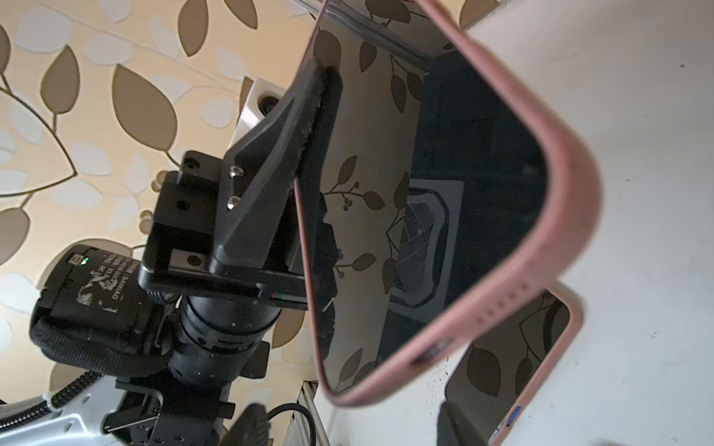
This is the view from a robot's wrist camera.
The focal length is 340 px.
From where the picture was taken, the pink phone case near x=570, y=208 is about 4.2 centimeters away.
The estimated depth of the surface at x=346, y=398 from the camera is 7.3 centimeters.
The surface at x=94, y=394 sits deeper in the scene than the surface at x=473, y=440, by 16.6 centimeters.
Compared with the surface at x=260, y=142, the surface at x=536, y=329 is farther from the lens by 12.0 centimeters.
